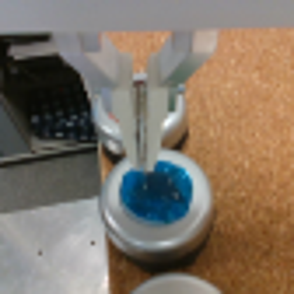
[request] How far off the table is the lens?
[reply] about 22.4cm
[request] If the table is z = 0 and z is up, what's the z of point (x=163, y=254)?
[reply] about 2.8cm
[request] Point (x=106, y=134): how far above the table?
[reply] about 3.1cm
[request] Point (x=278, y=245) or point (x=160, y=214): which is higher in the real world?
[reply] point (x=160, y=214)
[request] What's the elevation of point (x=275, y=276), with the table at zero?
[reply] about 0.0cm
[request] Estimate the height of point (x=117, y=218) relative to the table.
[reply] about 3.9cm
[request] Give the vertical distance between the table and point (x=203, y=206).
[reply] about 3.6cm
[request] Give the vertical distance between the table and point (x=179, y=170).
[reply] about 4.1cm
